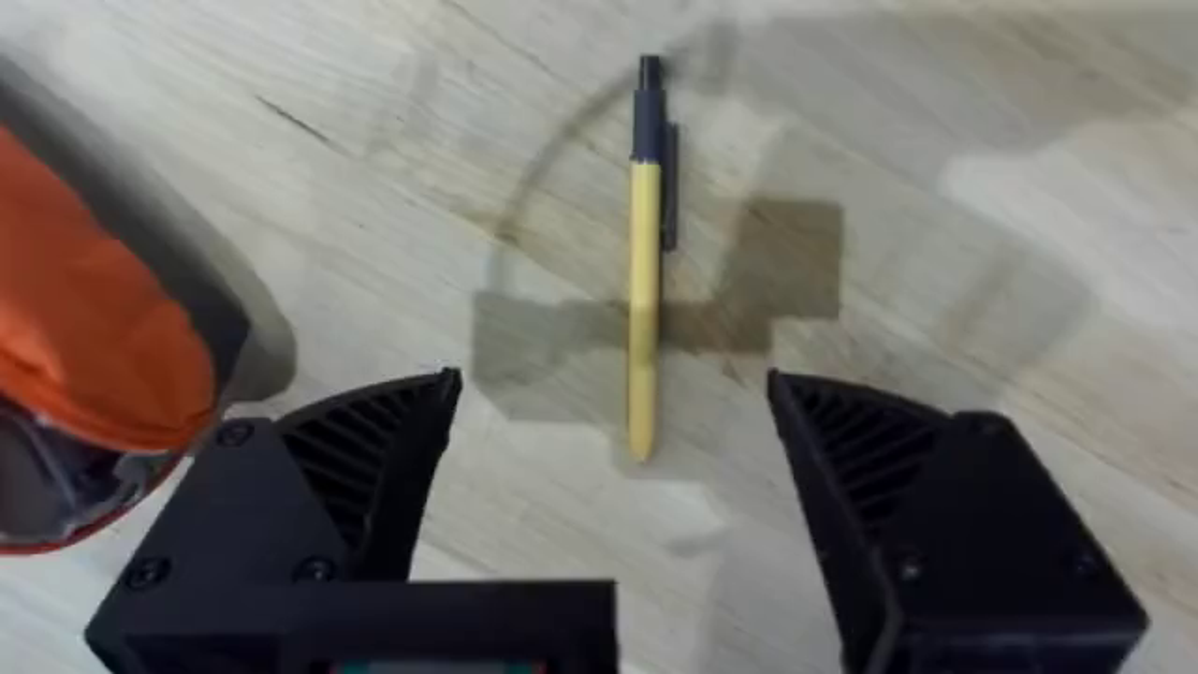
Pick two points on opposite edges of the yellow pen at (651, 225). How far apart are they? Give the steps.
Real size ≈ 14.7 cm
Opposite edges: (645, 459), (656, 57)
Apparent size = sqrt((656 - 645)^2 + (459 - 57)^2) = 402 px
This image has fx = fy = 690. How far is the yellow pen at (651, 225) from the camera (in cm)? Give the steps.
Depth = focal length * real size / apparent size = 690 * 14.7 / 402 = 25.2 cm
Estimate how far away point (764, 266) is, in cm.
24.6
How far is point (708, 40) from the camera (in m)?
0.228
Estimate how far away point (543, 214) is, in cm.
25.2
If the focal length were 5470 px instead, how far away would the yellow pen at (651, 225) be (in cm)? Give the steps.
Depth = focal length * real size / apparent size = 5470 * 14.7 / 402 = 200.0 cm
